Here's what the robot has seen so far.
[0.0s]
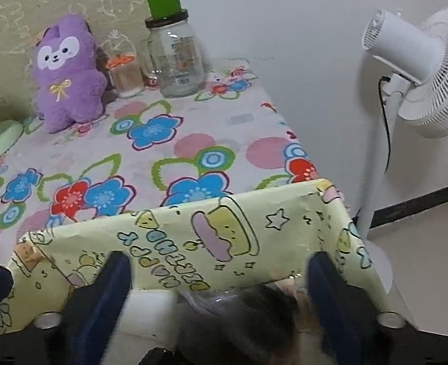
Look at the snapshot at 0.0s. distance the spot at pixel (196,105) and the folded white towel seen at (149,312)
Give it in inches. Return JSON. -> {"value_in": 14.6}
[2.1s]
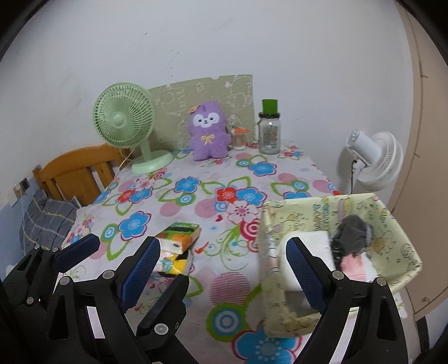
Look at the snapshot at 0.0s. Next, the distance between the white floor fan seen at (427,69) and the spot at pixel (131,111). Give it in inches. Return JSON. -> {"value_in": 22.1}
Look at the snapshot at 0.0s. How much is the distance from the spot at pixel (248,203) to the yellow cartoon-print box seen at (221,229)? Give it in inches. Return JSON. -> {"value_in": 0.9}
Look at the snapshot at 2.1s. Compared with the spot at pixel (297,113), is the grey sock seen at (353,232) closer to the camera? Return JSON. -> {"value": true}
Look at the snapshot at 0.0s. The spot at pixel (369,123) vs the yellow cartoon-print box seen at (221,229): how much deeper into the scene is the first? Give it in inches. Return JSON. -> {"value_in": 23.9}
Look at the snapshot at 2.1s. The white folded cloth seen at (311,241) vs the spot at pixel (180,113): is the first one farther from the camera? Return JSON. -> {"value": false}
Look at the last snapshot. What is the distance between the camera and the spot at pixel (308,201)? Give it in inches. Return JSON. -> {"value_in": 8.2}
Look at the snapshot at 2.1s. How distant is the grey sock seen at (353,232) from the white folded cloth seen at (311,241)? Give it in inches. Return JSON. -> {"value_in": 2.6}
